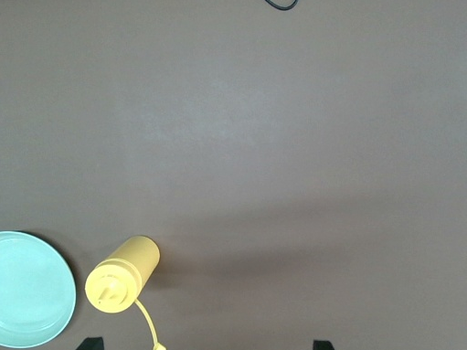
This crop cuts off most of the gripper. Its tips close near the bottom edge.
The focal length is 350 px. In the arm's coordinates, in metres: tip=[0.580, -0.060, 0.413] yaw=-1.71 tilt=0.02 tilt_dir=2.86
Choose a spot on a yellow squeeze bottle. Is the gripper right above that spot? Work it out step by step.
Yellow squeeze bottle: pixel (114, 285)
Spot straight below the gripper: (226, 221)
Offset right in the picture ≈ -0.131 m
Offset up in the picture ≈ -0.053 m
Picture right, in the arm's axes = (cos(yaw), sin(yaw)) = (cos(-1.71), sin(-1.71)) = (-0.139, -0.990)
Picture up, in the arm's axes = (-sin(yaw), cos(yaw)) = (0.990, -0.139)
Move = offset right × picture right + offset up × picture up = -0.131 × (-0.139, -0.990) + (-0.053) × (0.990, -0.139) = (-0.034, 0.137) m
Target = tip + move = (0.580, -0.060) + (-0.034, 0.137) = (0.546, 0.077) m
Length of the move = √((-0.034)² + 0.137²) = 0.141 m
Lined up (within 0.02 m)? 0.141 ≥ 0.02, so no
